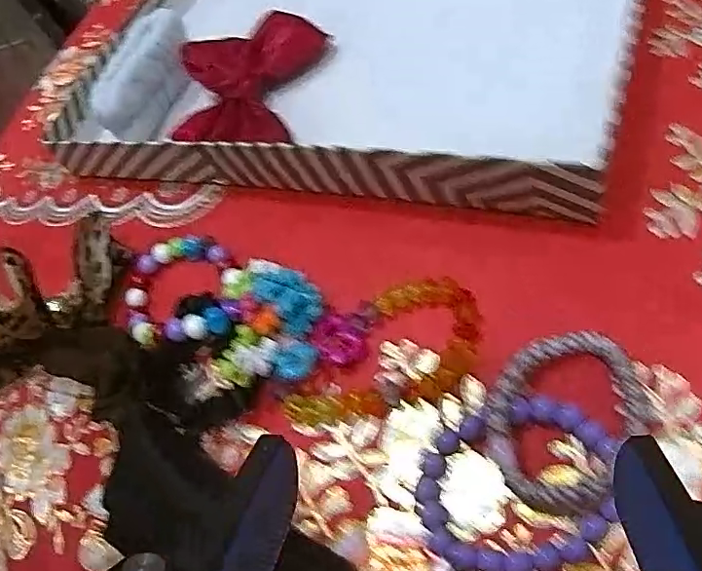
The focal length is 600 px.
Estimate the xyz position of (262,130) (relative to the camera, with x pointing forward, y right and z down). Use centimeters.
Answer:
(29.2, -4.6, -7.7)

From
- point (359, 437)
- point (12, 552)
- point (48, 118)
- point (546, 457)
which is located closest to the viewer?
point (546, 457)

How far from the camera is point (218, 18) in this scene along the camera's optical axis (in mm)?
398

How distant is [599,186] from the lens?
19.8 centimetres

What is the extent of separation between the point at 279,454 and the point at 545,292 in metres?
0.14

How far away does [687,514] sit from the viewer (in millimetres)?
77

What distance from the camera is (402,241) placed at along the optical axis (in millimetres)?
250

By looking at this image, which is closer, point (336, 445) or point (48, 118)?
point (336, 445)

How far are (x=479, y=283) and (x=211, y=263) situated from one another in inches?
5.05

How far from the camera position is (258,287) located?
0.24m

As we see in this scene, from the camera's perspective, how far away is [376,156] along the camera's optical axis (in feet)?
0.75

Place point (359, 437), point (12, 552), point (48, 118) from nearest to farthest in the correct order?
point (359, 437) < point (12, 552) < point (48, 118)

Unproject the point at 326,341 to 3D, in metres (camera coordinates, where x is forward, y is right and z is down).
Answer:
(0.233, -0.010, 0.022)

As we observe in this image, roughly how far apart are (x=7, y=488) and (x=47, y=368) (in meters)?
0.10

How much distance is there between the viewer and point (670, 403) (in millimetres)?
179

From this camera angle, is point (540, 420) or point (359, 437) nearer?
point (540, 420)

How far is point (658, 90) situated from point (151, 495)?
277mm

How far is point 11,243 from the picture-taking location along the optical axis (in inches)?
14.49

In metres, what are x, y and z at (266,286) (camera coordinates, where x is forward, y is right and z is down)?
(0.241, -0.034, 0.001)

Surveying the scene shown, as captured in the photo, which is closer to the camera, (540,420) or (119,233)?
(540,420)

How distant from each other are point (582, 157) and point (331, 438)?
0.504ft

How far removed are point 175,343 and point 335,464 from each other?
0.09 m

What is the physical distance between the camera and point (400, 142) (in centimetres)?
27.5
